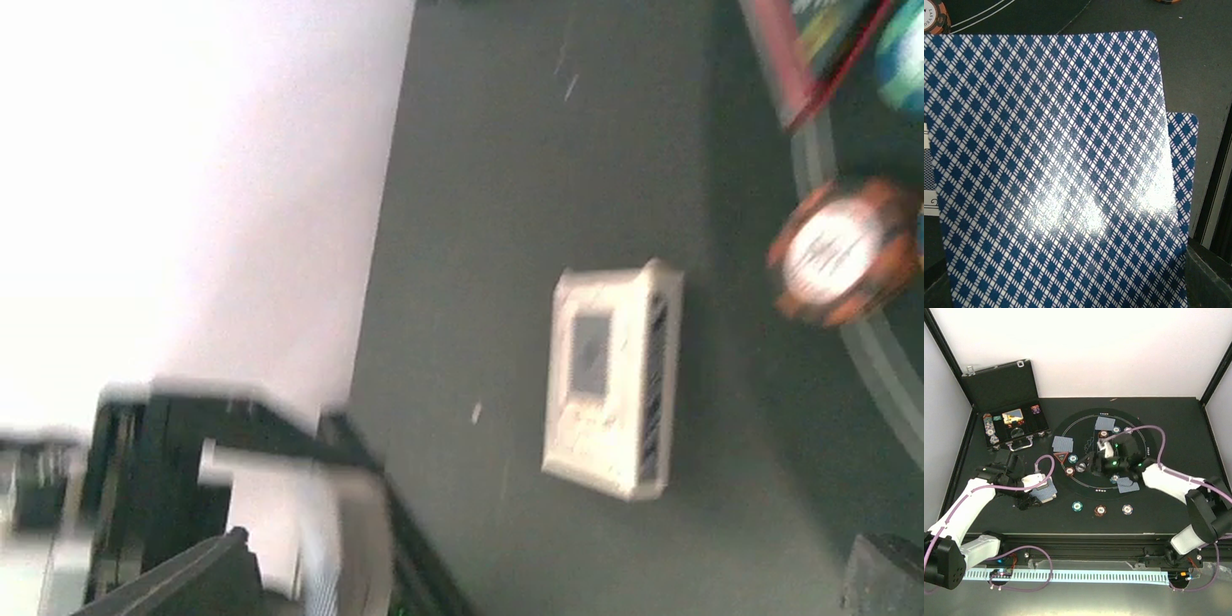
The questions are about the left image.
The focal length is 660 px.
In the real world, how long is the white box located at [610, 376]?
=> around 9 cm
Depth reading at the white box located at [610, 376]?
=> About 28 cm.
